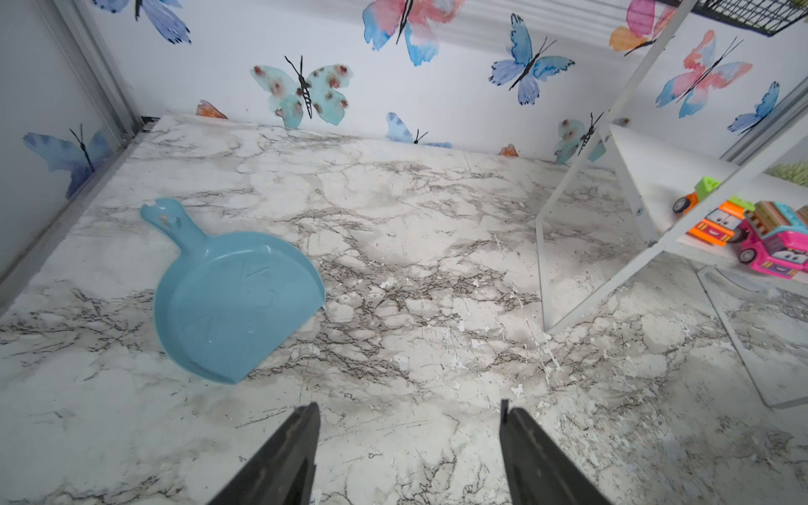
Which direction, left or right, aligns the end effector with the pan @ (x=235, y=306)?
left
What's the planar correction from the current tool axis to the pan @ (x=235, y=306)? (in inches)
left by 6.9 and down by 3.3
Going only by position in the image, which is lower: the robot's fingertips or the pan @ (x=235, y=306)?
the robot's fingertips
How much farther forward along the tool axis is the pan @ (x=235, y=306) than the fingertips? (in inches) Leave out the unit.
6.8
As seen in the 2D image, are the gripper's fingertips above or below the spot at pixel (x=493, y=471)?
above
